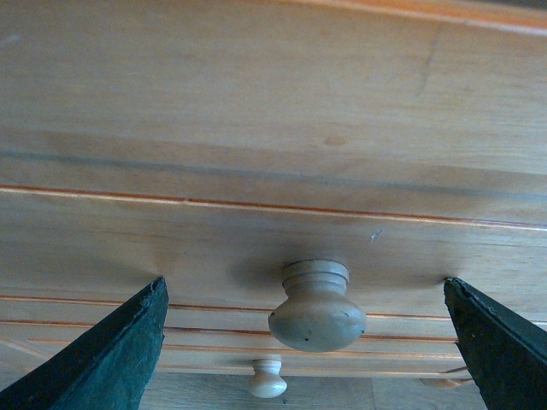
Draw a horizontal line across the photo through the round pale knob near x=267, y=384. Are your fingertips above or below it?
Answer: In the photo, the fingertips are above the round pale knob near x=267, y=384.
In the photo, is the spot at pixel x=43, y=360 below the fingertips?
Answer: Yes.
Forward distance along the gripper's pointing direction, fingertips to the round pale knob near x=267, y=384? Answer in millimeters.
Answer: Along the tool axis, the round pale knob near x=267, y=384 sits beyond the tool tip by 58 mm.
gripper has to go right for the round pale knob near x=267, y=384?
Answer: No
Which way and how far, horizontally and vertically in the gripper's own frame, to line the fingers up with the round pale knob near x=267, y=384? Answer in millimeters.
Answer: In the end effector's frame, pointing the fingers straight at the round pale knob near x=267, y=384 calls for a shift of 12 mm left and 139 mm down.
